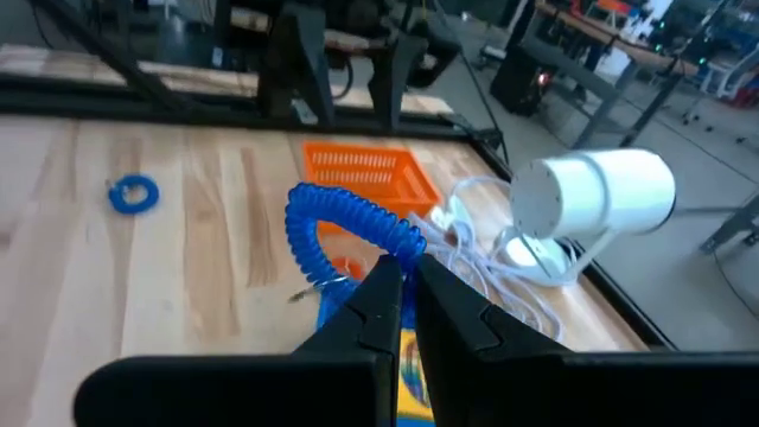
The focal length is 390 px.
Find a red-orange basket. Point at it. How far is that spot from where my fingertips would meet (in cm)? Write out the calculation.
Where the fingertips would meet: pixel (416, 278), depth ≈ 10.9 cm
Red-orange basket: pixel (377, 172), depth ≈ 53.6 cm
Forward = object depth - fingertip depth = 53.6 - 10.9 = 42.7 cm
Right of the fingertips ≈ -1.2 cm
Down from the fingertips ≈ -7.3 cm
Distance = sqrt(forward^2 + right^2 + down^2) = sqrt(42.7^2 + (-1.2)^2 + (-7.3)^2) = 43.3 cm
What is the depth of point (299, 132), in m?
0.60
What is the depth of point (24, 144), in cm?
42.3
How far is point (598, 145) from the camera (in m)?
3.18
